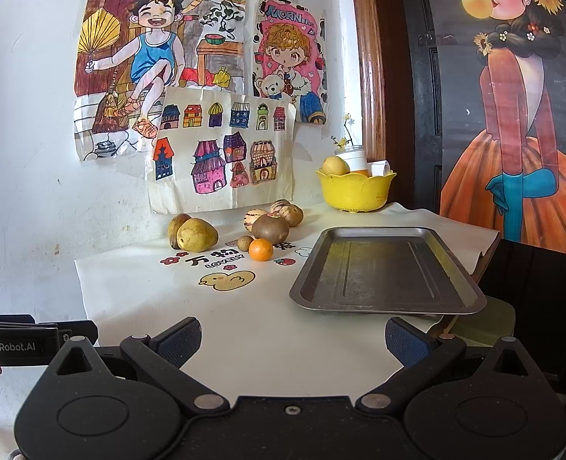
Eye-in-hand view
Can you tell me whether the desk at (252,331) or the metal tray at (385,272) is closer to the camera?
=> desk
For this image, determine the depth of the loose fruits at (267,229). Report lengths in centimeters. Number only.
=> 46.0
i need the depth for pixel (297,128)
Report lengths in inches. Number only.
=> 28.0
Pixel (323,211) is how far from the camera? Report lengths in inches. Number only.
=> 28.2
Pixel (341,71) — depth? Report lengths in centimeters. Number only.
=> 76.4
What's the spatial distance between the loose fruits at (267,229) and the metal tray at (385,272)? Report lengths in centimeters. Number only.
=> 20.1
